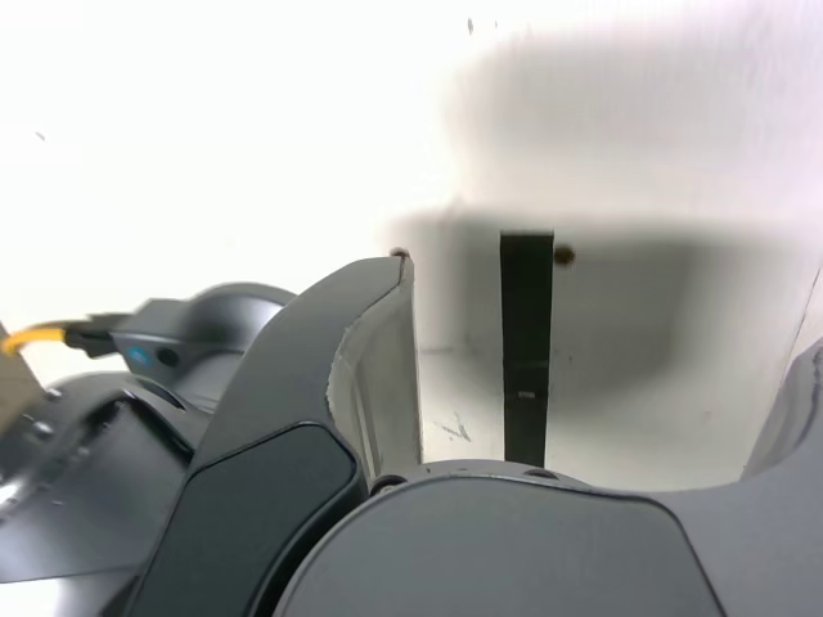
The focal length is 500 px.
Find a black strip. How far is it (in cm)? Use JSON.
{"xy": [527, 257], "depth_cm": 19.6}
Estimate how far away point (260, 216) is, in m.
0.209
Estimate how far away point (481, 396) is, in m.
0.239
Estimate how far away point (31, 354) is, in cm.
28.1
